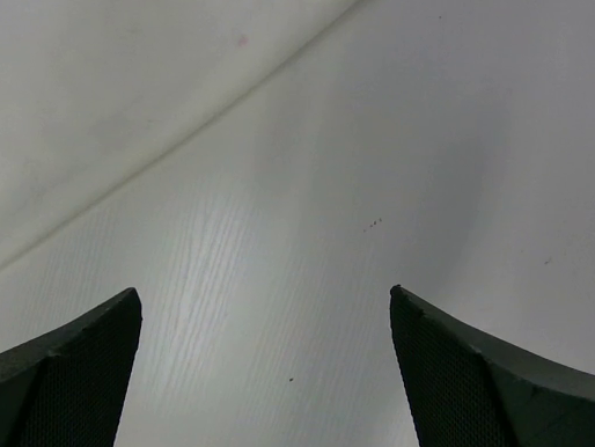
Q1. Depth of the spot at column 417, row 272 from the viewer in cm? Round it.
A1. 30 centimetres

Q2. how far away is the spot at column 440, row 430 from the camera in this shot
Answer in cm. Round it.
A2. 10 centimetres

Q3. closer to camera: the spot at column 540, row 166 or the spot at column 170, row 374?
A3. The spot at column 540, row 166

Q4. Now find how far the spot at column 540, row 166 is from the spot at column 485, row 136. Answer in cm. Round it.
A4. 4 centimetres

Q5. What's the distance to the spot at column 485, row 136 from the camera position in cm? Round it.
A5. 29 centimetres

